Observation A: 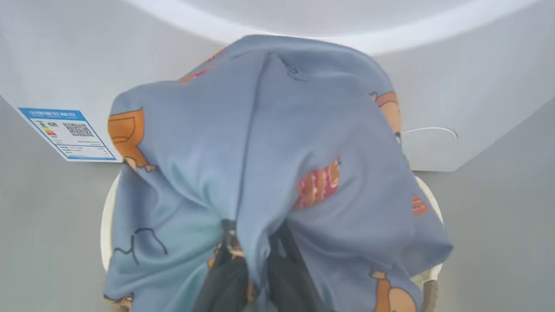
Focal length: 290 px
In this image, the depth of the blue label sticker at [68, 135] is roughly 300mm.
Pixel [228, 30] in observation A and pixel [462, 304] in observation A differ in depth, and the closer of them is pixel [228, 30] in observation A.
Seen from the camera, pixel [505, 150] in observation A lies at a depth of 470mm.
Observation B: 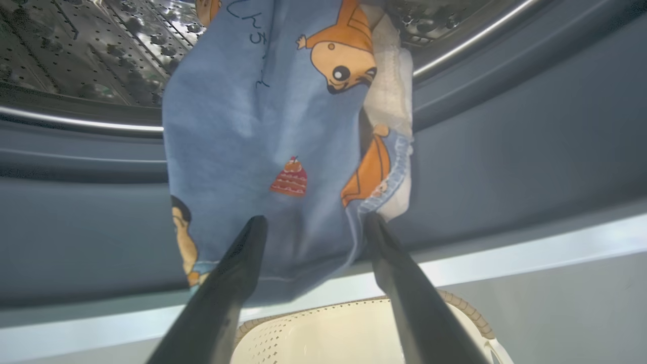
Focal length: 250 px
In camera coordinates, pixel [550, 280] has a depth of 321mm.
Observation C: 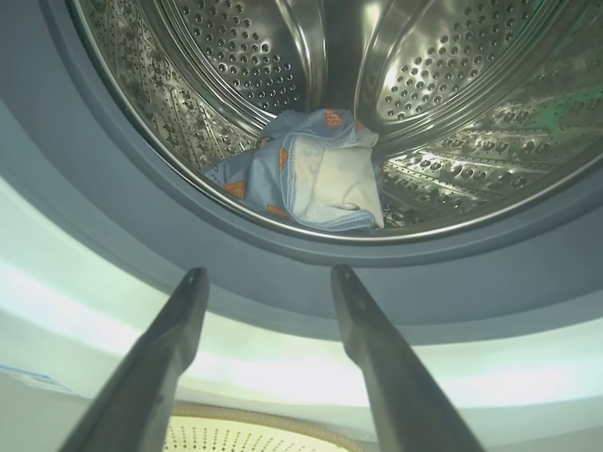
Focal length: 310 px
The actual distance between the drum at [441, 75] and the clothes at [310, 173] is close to 237mm.
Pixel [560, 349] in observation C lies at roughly 193mm from the camera.
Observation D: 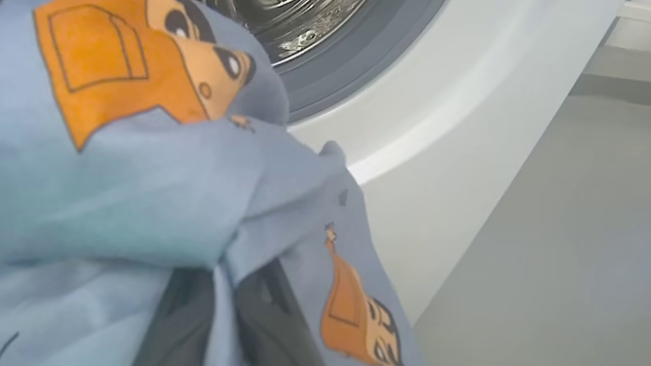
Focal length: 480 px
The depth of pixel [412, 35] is 345mm.
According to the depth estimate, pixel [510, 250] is 756mm from the camera.
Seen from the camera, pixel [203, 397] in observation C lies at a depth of 250mm.
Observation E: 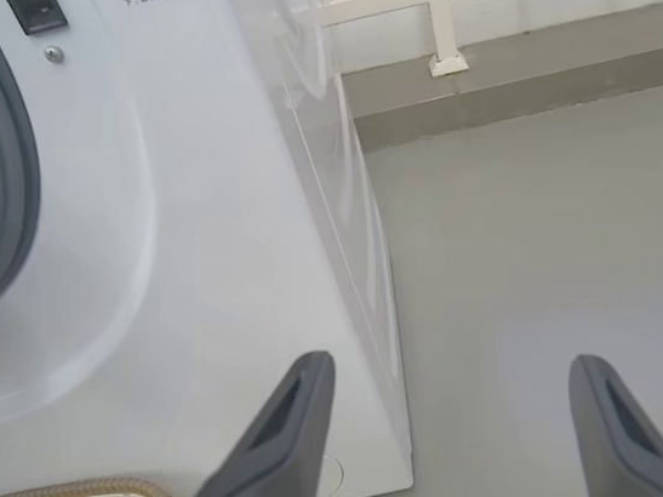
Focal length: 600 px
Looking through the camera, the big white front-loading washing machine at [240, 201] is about 331mm away.
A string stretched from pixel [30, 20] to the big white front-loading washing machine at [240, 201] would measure 124mm.
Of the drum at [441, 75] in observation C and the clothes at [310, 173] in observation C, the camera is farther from the drum.
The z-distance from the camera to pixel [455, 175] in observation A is 433mm.
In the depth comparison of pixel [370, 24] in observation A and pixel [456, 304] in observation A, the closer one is pixel [370, 24] in observation A.
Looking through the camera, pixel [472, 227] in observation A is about 396mm away.
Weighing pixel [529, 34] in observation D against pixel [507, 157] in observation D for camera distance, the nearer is pixel [529, 34] in observation D.
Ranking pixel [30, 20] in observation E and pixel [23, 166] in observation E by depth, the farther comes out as pixel [23, 166] in observation E.
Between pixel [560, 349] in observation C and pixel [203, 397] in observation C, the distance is 253mm.
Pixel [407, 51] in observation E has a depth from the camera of 1048mm.
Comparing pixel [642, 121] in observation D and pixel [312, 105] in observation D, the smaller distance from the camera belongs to pixel [312, 105] in observation D.
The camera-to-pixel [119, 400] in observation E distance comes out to 421mm.
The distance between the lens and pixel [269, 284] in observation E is 363mm.
